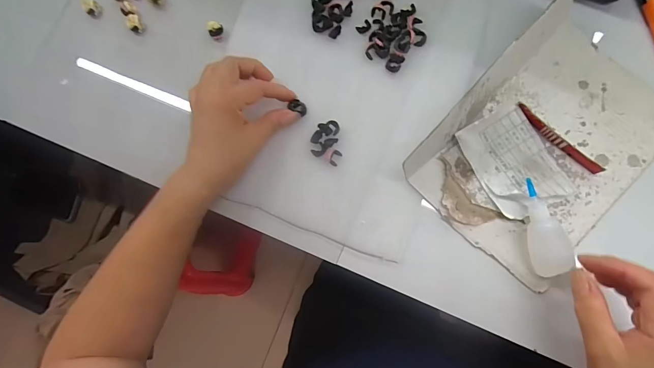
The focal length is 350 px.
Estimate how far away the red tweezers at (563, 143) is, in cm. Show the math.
Opposite edges: (517, 105), (601, 172)
Real size across the line of sight: about 10.5 cm
Apparent size = sqrt((601 - 517)^2 + (172 - 105)^2) = 107 px
Depth = focal length * real size / apparent size = 350 * 10.5 / 107 = 34.3 cm
